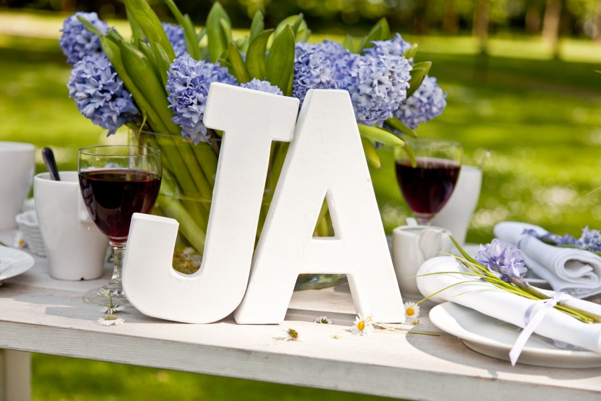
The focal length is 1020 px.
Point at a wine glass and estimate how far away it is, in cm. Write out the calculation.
Pixel: (117, 201)
Edges: (107, 304), (123, 145)
Apparent size = √((123 − 107)² + (304 − 145)²) = 160 px
Physical size ≈ 14.2 cm
Distance from the camera = focal length × physical size / apparent size = 1020 × 14.2 / 160 = 90.5 cm
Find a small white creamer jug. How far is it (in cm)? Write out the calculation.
Pixel: (416, 253)
Edges: (401, 294), (429, 226)
Apparent size = √((429 − 401)² + (294 − 226)²) = 74 px
Physical size ≈ 7.2 cm
Distance from the camera = focal length × physical size / apparent size = 1020 × 7.2 / 74 = 99.2 cm
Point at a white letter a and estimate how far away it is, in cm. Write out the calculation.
Pixel: (298, 214)
Edges: (282, 320), (332, 91)
Apparent size = √((332 − 282)² + (320 − 91)²) = 234 px
Physical size ≈ 20.7 cm
Distance from the camera = focal length × physical size / apparent size = 1020 × 20.7 / 234 = 90.2 cm
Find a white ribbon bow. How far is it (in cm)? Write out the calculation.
Pixel: (535, 322)
Edges: (509, 360), (558, 291)
Apparent size = √((558 − 509)² + (360 − 291)²) = 85 px
Physical size ≈ 6.9 cm
Distance from the camera = focal length × physical size / apparent size = 1020 × 6.9 / 85 = 82.8 cm
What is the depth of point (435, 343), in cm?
87.9
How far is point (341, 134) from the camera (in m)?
0.909
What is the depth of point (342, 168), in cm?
91.0
